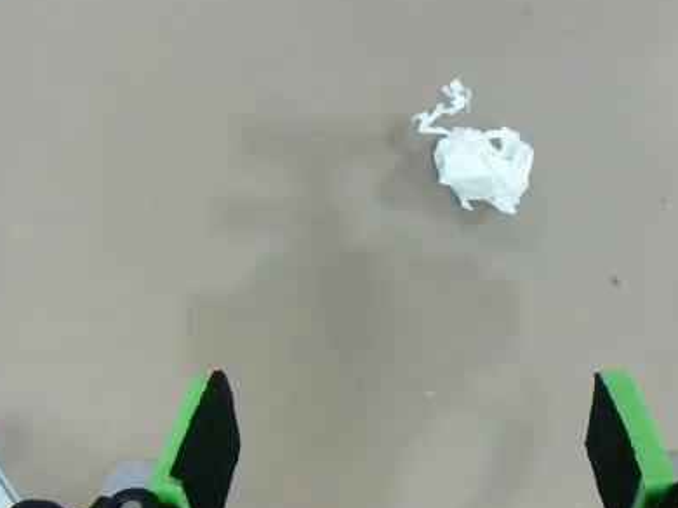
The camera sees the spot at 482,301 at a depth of 0.307 m.
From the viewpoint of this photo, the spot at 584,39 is 0.300 m away.
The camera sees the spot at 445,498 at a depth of 0.313 m.
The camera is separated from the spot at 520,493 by 0.314 m.
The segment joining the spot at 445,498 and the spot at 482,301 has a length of 0.107 m.
